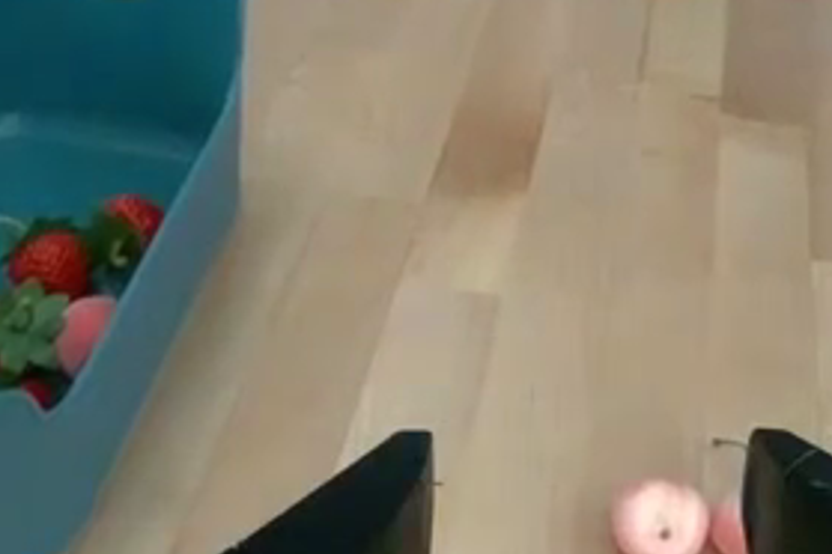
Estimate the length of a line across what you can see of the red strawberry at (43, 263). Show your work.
Physical size ≈ 3.1 cm
Edges: (7, 263), (87, 263)
Size in pixels = 87 − 7 = 80 px
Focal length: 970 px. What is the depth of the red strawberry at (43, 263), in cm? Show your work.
Distance from the camera = focal length × physical size ÷ size in pixels = 970 × 3.1 ÷ 80 = 37.6 cm
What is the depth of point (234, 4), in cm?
39.4
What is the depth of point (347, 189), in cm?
47.2
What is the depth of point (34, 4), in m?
0.43
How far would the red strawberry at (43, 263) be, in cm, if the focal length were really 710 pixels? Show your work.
Distance from the camera = focal length × physical size ÷ size in pixels = 710 × 3.1 ÷ 80 = 27.5 cm
